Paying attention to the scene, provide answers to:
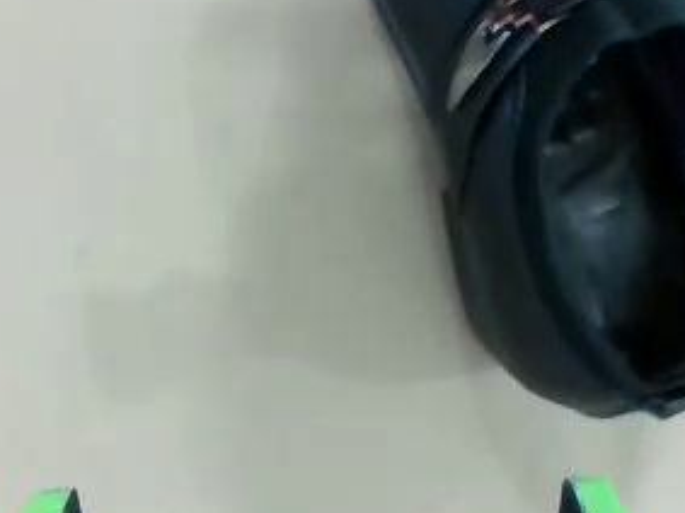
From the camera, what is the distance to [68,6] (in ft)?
0.898

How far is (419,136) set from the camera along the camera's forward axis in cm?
30.5

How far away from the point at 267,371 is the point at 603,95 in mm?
147

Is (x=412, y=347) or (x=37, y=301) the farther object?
(x=412, y=347)

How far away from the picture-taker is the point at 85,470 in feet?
0.967

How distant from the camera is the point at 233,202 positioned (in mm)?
294

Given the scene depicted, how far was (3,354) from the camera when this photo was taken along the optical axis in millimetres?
284

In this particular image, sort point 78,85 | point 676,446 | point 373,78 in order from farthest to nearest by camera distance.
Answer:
point 676,446, point 373,78, point 78,85

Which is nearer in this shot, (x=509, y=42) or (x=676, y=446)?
(x=509, y=42)

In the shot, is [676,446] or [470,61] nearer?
[470,61]

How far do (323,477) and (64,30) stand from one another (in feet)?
0.599

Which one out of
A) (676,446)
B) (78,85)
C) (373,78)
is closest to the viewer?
(78,85)

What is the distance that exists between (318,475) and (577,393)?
0.107 meters

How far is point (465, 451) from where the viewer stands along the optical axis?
32.5 centimetres

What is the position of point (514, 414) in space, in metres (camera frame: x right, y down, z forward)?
(0.066, 0.061, 0.327)

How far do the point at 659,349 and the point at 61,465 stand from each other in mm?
203

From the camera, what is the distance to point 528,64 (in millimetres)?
227

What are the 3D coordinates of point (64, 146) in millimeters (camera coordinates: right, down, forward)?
(-92, -37, 279)

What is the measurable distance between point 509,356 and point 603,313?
3.8 centimetres

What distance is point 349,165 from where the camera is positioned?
11.85 inches

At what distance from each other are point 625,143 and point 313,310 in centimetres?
12.0

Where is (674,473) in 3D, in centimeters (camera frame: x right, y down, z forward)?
(14.2, 9.2, 34.8)

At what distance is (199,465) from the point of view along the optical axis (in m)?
0.304
